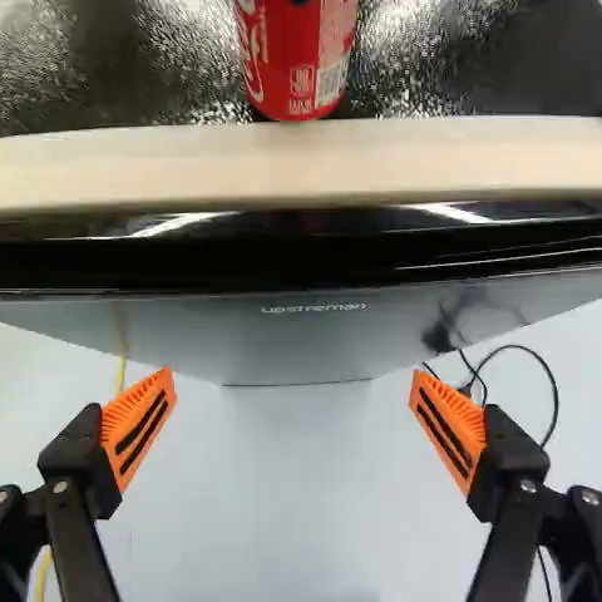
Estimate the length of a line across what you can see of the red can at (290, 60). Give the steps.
True size: about 5.5 cm
Endpoints: (242, 60), (349, 60)
Size in the image = 349 - 242 = 107 px
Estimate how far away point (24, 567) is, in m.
0.098
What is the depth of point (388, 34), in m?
0.196
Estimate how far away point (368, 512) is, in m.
0.817
